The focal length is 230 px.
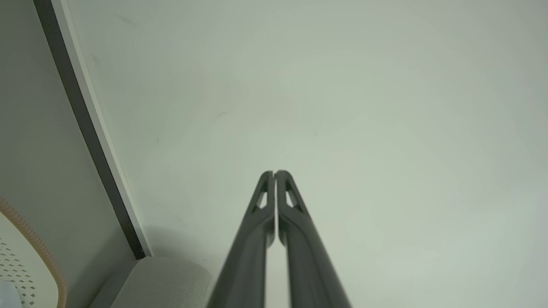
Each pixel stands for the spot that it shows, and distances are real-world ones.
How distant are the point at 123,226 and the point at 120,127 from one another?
14.56 inches

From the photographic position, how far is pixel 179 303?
22.24 inches

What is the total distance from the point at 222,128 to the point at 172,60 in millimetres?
190

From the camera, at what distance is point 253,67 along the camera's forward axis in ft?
1.719

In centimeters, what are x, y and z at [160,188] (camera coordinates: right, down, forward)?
(-34.3, 10.5, 68.4)

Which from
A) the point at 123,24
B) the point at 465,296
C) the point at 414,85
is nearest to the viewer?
the point at 123,24

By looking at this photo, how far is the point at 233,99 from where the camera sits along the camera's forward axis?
55.8 centimetres

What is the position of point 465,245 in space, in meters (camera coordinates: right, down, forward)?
(0.660, 0.315, 0.771)

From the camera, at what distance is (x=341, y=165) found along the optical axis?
0.646 meters

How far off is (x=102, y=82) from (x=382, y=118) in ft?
2.271

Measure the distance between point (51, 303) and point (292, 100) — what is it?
608 millimetres

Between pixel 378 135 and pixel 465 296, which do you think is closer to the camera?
pixel 378 135

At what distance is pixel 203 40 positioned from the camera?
1.630 feet

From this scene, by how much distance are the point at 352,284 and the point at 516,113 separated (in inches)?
30.14

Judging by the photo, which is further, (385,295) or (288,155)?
(385,295)

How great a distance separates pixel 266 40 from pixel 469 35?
0.438 meters

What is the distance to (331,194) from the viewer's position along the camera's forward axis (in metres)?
0.694

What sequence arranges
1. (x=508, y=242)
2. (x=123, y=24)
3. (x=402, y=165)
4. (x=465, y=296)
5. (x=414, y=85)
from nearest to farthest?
(x=123, y=24)
(x=414, y=85)
(x=402, y=165)
(x=508, y=242)
(x=465, y=296)

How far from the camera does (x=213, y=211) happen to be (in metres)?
0.724

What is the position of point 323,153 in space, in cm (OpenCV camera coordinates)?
(13.4, 0.0, 62.8)

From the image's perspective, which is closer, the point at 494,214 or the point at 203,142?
the point at 203,142

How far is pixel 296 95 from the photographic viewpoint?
1.819ft

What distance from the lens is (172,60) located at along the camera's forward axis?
0.516 meters
